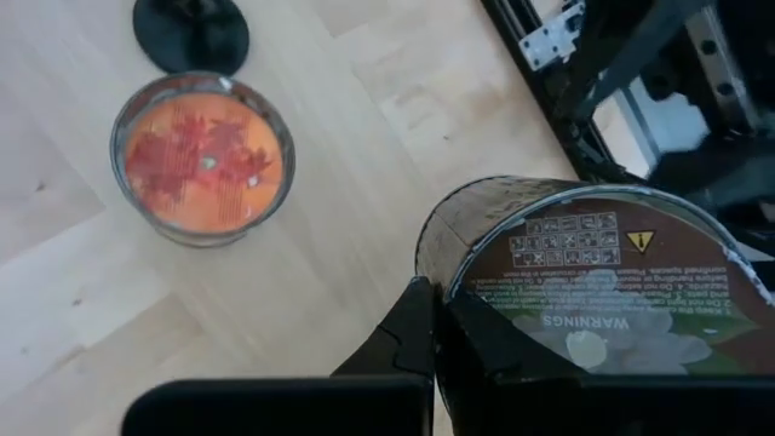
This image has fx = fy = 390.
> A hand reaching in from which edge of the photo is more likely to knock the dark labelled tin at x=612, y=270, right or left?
right
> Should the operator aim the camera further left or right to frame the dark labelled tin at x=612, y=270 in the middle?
right
